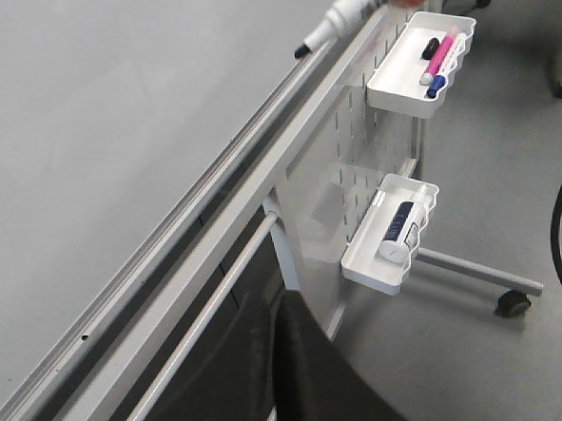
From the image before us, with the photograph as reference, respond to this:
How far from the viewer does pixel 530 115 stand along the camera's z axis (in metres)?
1.487

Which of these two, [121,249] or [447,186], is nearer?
[121,249]

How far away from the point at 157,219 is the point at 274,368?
17.8 cm

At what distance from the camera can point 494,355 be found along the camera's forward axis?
102.1cm

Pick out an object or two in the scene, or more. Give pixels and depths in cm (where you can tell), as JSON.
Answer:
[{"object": "pen", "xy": [348, 11]}, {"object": "board", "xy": [83, 125], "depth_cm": 20.8}, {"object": "castor wheel", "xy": [512, 304], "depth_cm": 104.9}]

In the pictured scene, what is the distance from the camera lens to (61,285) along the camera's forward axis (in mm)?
220

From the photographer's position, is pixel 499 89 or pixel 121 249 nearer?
pixel 121 249

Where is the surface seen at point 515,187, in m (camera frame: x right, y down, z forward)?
(0.645, -0.064, 1.309)

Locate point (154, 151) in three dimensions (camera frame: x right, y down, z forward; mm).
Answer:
(-68, -32, 251)

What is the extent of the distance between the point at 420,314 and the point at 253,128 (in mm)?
896

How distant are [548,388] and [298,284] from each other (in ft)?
2.412

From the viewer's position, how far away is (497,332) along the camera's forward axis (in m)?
1.054

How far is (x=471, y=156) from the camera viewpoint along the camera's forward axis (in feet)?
4.621

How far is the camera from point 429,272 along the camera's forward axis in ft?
3.850

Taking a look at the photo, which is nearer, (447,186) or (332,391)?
(332,391)

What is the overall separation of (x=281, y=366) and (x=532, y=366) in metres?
1.077

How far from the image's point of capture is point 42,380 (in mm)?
225

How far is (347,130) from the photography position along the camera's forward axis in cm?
55.0
